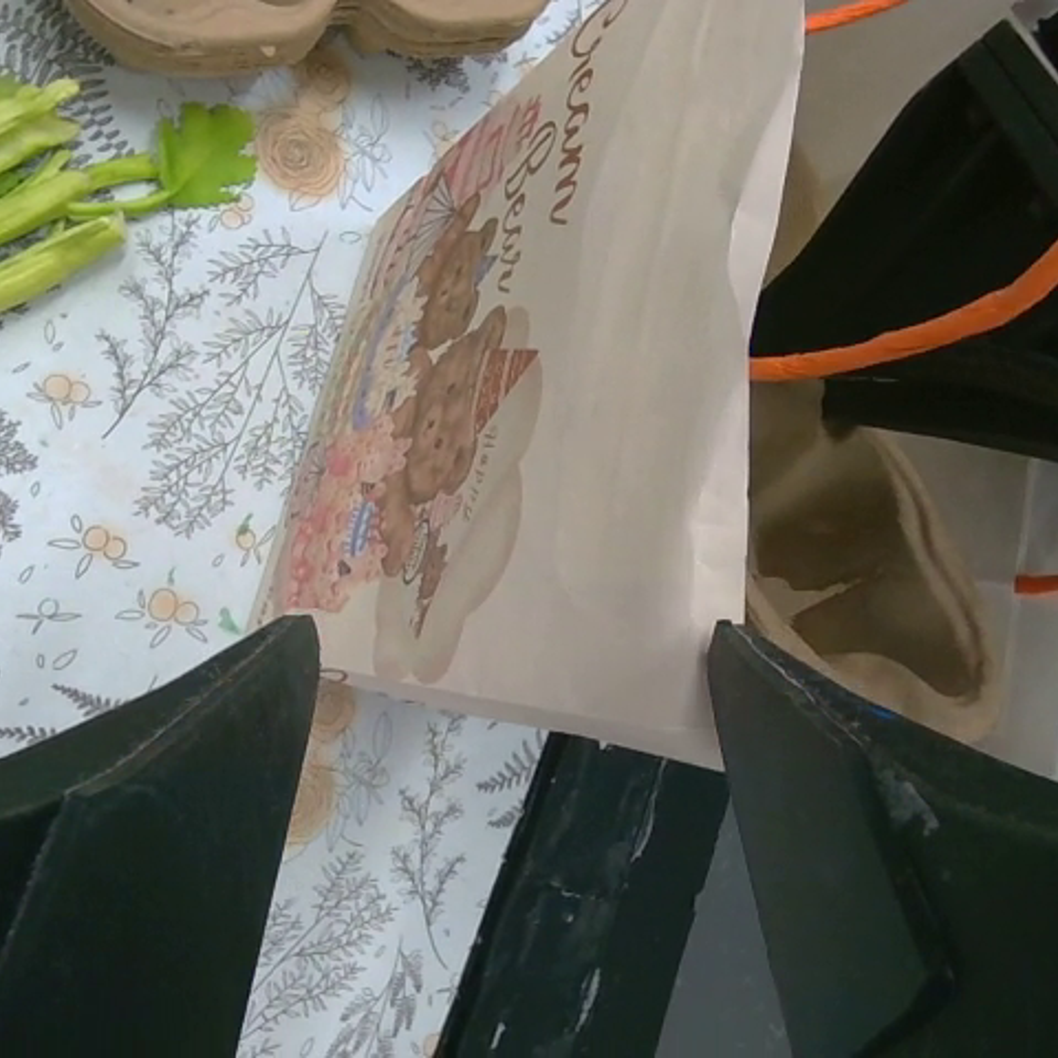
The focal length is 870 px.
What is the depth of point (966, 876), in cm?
6.5
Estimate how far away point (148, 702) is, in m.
0.102
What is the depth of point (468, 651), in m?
0.196
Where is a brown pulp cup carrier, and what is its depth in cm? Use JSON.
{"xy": [181, 38], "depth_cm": 30.9}
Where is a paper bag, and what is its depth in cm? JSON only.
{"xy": [510, 541], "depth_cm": 19.3}
